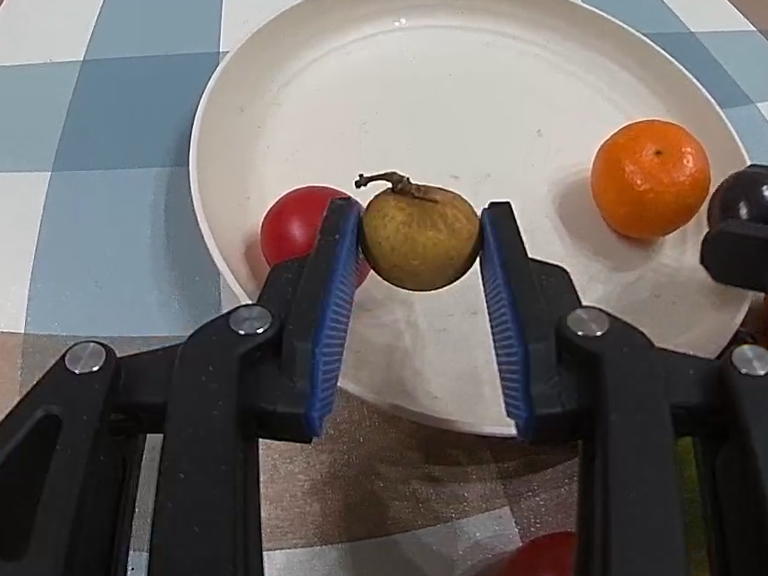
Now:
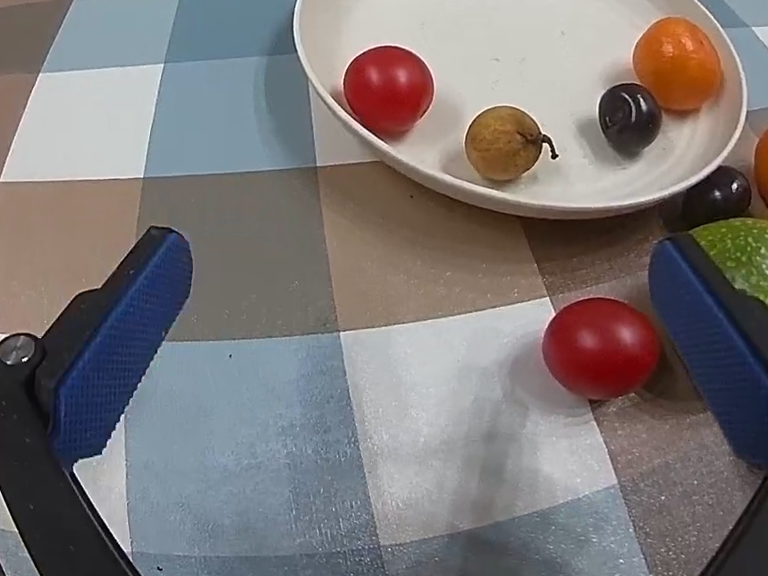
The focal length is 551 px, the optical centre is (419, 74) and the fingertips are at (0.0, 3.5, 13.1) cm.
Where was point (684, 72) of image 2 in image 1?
[655, 199]
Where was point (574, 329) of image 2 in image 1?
[536, 567]
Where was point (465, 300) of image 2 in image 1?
[404, 514]
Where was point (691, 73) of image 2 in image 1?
[664, 200]
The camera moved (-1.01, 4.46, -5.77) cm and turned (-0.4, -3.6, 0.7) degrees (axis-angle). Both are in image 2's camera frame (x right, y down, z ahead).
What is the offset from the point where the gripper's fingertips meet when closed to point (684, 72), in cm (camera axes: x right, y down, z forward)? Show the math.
Match in image 1: (655, 199)
Lens distortion: too large to triangulate
Depth ≈ 23.3 cm
Right of the camera ≈ 12.2 cm
Down from the camera ≈ -0.1 cm
Offset = (right, down, depth) - fingertips = (12.2, -0.1, 23.3) - (0.0, 3.5, 13.1) = (12.2, -3.6, 10.2) cm
Between the fingers? no
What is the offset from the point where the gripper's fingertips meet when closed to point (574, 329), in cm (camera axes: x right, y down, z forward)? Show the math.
Match in image 1: (536, 567)
Lens distortion: too large to triangulate
Depth ≈ 14.4 cm
Right of the camera ≈ 4.5 cm
Down from the camera ≈ 7.4 cm
Offset = (right, down, depth) - fingertips = (4.5, 7.4, 14.4) - (0.0, 3.5, 13.1) = (4.5, 3.9, 1.3) cm
Between the fingers? no
